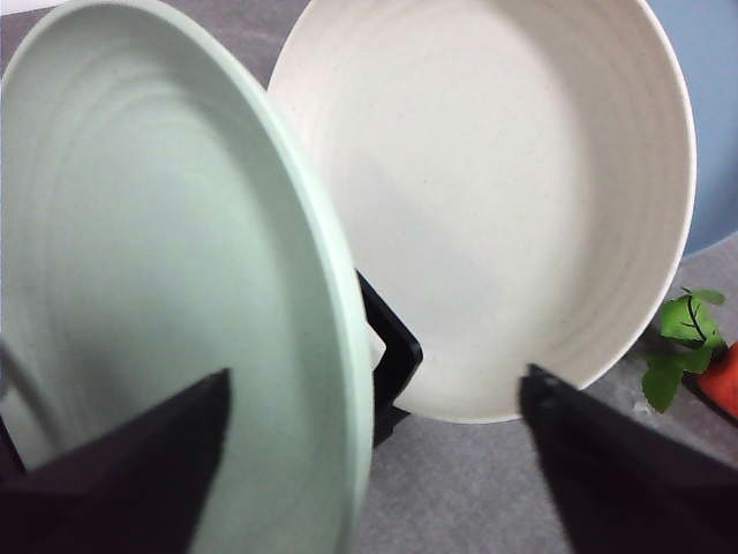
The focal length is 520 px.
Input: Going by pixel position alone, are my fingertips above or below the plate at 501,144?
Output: below
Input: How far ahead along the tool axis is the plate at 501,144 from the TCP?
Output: 11.1 cm
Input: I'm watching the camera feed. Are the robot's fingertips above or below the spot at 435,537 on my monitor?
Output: above
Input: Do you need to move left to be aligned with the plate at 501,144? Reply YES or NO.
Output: NO
